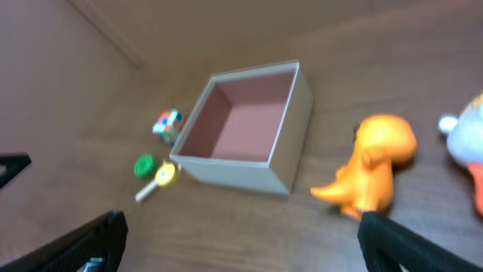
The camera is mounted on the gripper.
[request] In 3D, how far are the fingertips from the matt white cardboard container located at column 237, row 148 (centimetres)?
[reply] approximately 38.6 cm
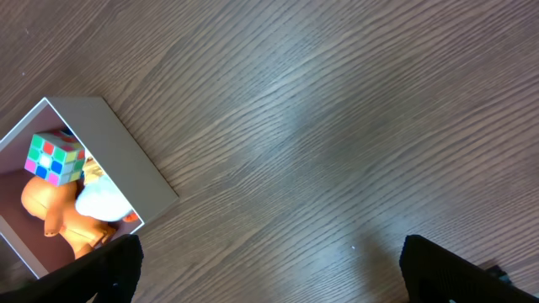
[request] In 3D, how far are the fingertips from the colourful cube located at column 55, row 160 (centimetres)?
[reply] approximately 40.2 cm
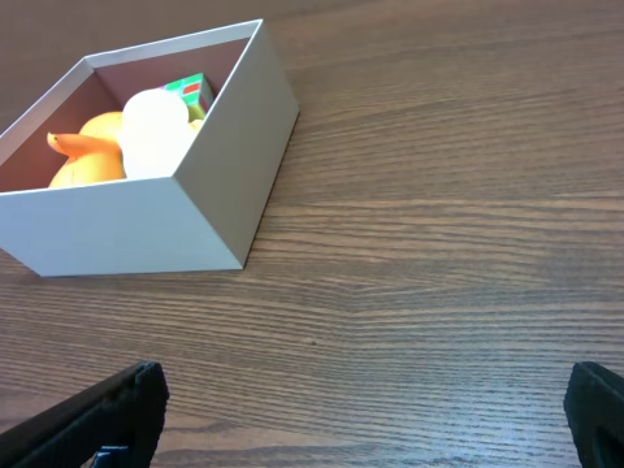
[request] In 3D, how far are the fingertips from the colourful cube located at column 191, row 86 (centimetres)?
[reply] approximately 36.1 cm
